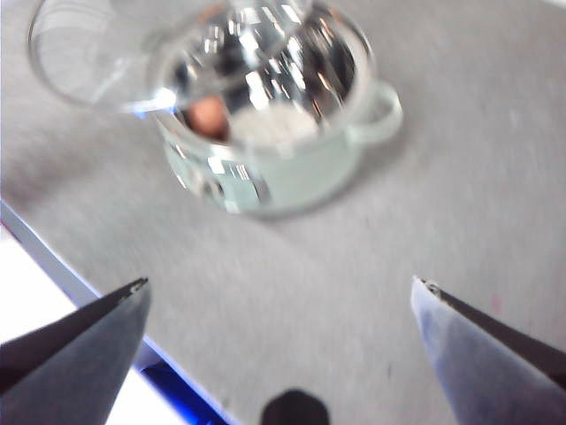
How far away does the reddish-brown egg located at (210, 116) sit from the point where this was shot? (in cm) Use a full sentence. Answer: Along the camera's viewing axis, the reddish-brown egg located at (210, 116) is 45.3 cm out.
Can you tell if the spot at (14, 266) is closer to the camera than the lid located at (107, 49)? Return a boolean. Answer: True
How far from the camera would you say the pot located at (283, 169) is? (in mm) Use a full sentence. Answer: The pot located at (283, 169) appears at a camera distance of 380 mm.
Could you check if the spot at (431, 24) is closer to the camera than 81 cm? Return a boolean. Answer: True
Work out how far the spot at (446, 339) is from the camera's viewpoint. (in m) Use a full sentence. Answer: The distance from the camera to the spot at (446, 339) is 0.113 m.
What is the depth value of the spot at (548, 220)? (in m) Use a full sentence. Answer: The range from the camera to the spot at (548, 220) is 0.451 m.
